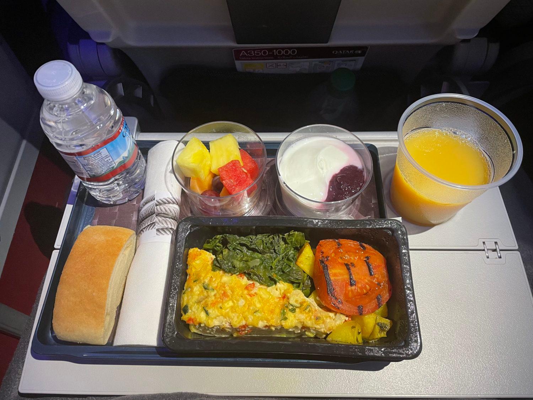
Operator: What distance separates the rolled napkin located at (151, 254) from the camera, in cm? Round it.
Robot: ~32 centimetres
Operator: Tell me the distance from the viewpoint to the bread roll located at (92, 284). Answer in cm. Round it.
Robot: ~31 centimetres
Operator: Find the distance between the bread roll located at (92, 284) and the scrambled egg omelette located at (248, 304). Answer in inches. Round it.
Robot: ~4 inches
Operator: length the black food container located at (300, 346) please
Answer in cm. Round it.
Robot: ~16 centimetres
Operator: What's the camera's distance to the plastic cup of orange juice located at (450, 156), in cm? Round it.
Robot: ~33 centimetres
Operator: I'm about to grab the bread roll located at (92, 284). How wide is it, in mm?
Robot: ~43 millimetres
